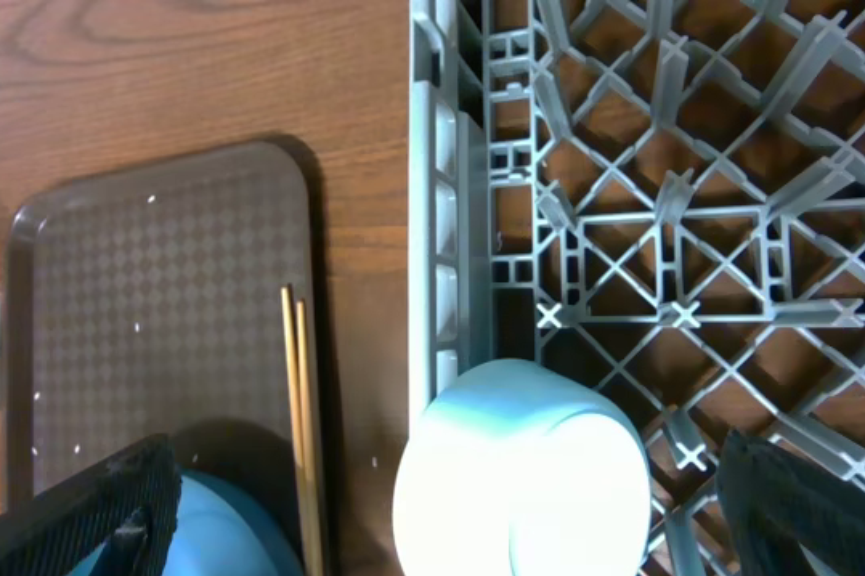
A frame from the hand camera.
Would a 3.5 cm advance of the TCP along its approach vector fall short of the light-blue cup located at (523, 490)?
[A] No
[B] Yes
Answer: B
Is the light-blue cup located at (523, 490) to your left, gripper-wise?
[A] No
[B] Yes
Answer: A
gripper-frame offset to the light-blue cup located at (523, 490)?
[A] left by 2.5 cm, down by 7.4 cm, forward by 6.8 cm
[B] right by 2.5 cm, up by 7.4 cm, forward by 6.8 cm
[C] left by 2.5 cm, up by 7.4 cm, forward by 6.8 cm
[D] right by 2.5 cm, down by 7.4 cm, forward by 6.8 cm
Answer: D
